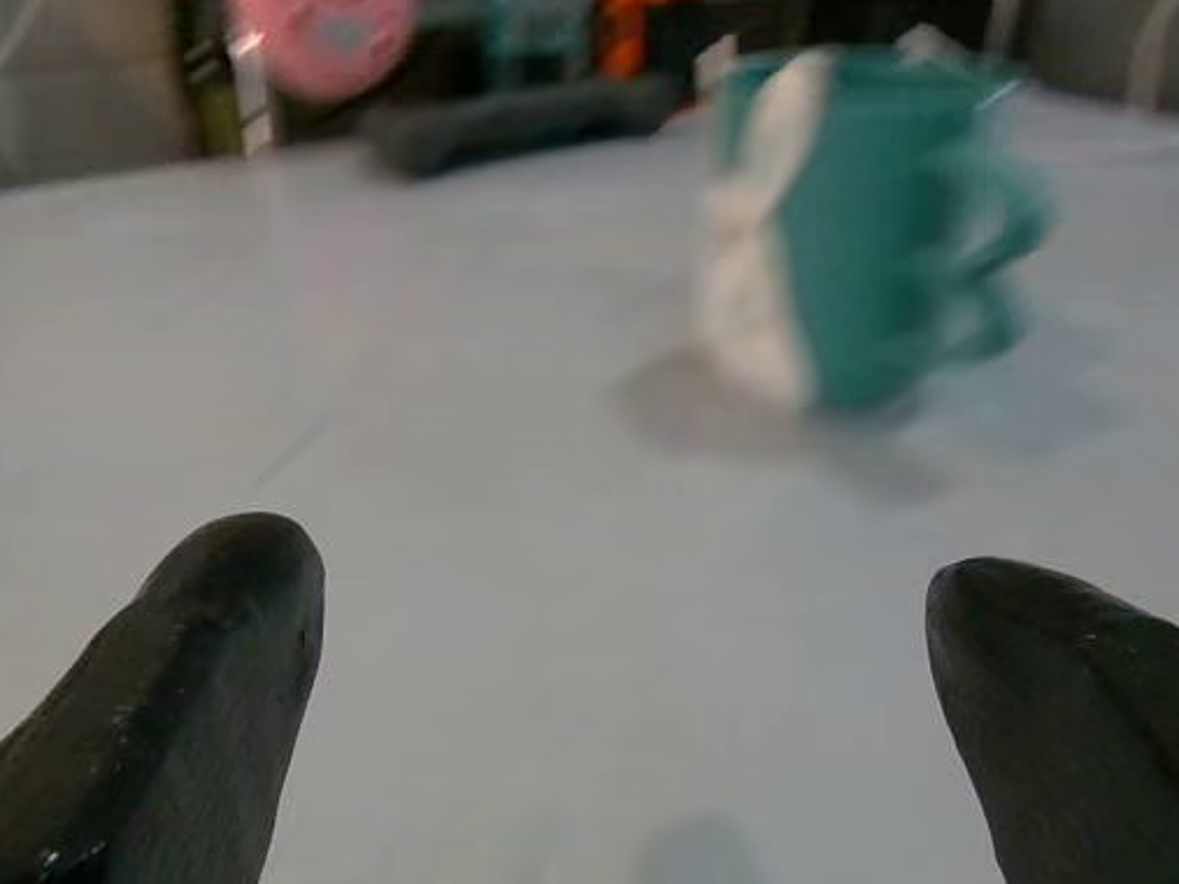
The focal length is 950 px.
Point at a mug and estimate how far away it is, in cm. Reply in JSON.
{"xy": [868, 210], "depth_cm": 24.4}
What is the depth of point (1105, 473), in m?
0.264
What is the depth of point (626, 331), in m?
0.357
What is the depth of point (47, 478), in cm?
28.7
